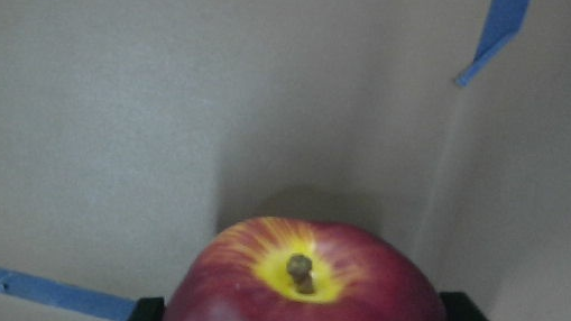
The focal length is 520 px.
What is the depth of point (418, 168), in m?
0.157
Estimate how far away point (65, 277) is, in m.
0.180
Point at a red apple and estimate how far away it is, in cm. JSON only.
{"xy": [292, 306], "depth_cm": 12.1}
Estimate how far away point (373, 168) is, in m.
0.159
